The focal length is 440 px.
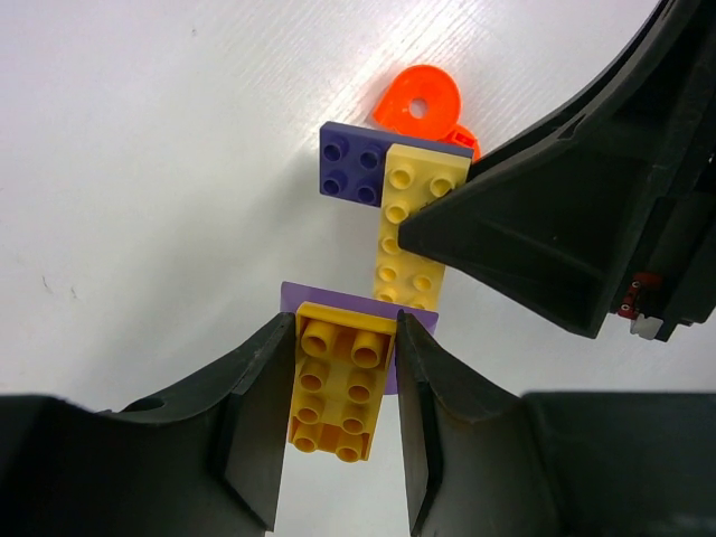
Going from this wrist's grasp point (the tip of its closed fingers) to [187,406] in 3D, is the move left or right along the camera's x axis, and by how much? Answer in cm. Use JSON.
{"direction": "left", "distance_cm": 2.3}

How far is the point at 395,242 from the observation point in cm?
18.4

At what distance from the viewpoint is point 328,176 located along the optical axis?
19.0cm

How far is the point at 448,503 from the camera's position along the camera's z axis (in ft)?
0.219

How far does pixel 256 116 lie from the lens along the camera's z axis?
269mm

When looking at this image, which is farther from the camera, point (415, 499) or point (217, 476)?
point (415, 499)

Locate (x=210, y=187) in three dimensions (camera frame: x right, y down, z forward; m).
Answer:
(-0.094, -0.055, 0.273)

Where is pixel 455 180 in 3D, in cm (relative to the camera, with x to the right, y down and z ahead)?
(3.6, -3.6, 16.7)

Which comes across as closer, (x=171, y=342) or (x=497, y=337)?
(x=171, y=342)

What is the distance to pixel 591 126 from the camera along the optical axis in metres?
0.113

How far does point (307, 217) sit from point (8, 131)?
0.178 m

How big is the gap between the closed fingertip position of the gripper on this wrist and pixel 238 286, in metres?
0.158

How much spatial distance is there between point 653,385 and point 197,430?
0.408m

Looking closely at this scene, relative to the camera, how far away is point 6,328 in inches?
10.66

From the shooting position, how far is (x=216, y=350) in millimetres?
295

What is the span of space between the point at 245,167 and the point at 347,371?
0.579 ft

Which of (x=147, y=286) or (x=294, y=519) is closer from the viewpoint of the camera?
(x=147, y=286)

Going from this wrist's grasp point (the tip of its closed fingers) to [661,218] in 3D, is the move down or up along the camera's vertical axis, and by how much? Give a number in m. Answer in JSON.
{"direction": "up", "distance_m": 0.032}

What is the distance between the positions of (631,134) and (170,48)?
0.251 m

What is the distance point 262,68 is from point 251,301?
14.6cm

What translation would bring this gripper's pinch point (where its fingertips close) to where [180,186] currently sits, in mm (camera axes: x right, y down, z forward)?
(-106, -71, 121)

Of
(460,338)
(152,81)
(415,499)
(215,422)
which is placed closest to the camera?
(215,422)

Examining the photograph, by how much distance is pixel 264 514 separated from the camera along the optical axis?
102 mm

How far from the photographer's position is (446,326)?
0.319m

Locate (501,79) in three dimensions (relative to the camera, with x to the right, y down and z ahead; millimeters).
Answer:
(94, -130, 289)

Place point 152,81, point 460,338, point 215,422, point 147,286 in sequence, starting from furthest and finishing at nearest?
point 460,338
point 147,286
point 152,81
point 215,422

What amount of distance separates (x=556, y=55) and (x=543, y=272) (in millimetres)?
216
